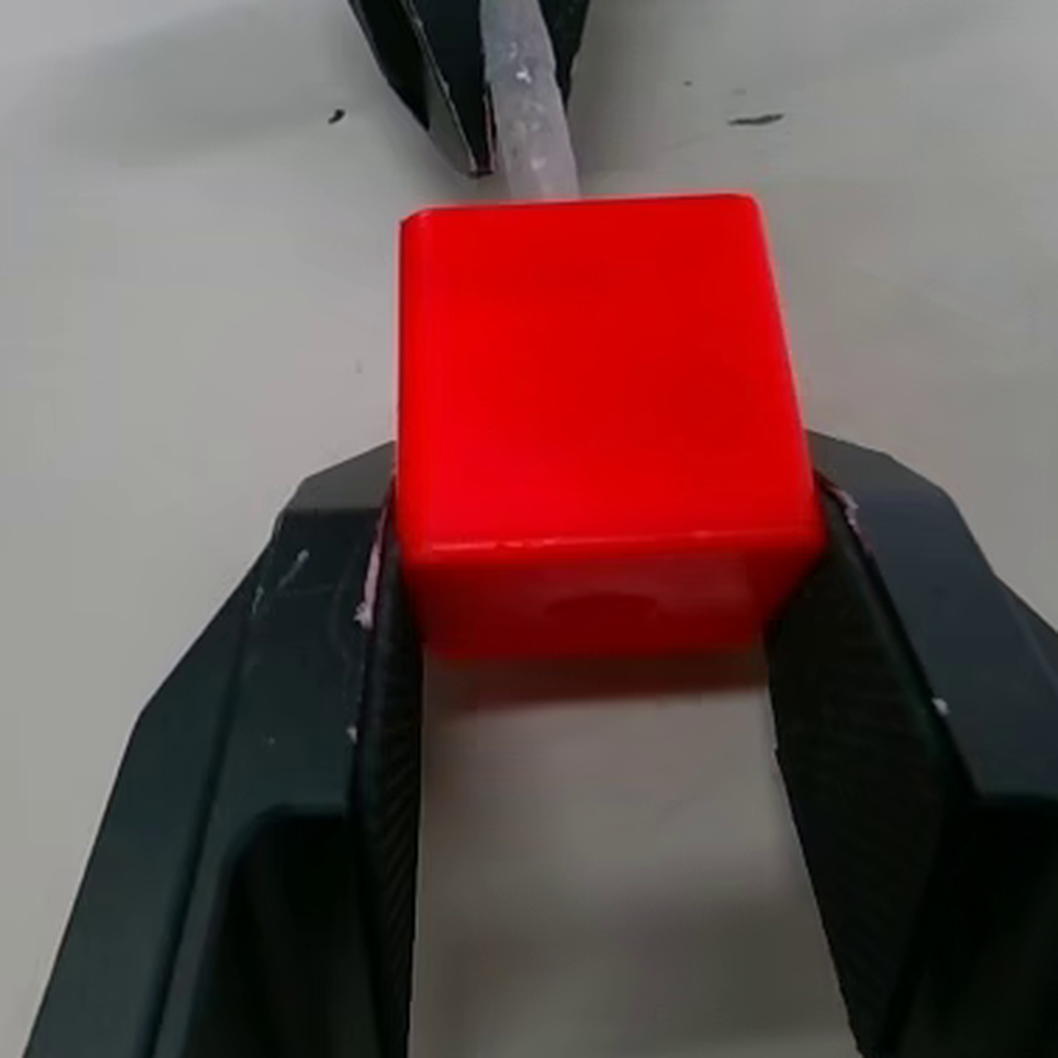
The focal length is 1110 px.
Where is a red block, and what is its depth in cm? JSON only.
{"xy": [604, 481], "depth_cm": 7.6}
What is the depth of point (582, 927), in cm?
8.2
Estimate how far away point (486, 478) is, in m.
0.076
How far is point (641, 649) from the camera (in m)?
0.090
